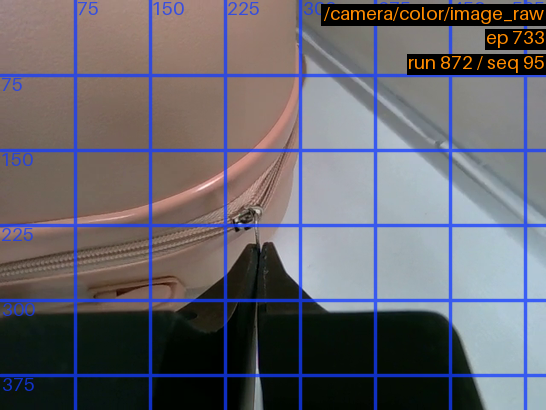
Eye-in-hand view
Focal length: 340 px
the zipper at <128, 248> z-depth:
12.2 cm.
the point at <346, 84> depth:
35.2 cm.
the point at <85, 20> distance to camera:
8.8 cm.
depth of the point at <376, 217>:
27.0 cm.
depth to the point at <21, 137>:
9.3 cm.
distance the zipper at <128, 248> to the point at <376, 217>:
20.0 cm.
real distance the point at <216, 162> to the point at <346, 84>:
27.1 cm.
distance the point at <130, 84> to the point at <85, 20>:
1.8 cm.
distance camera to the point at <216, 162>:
12.6 cm.
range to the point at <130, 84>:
9.9 cm.
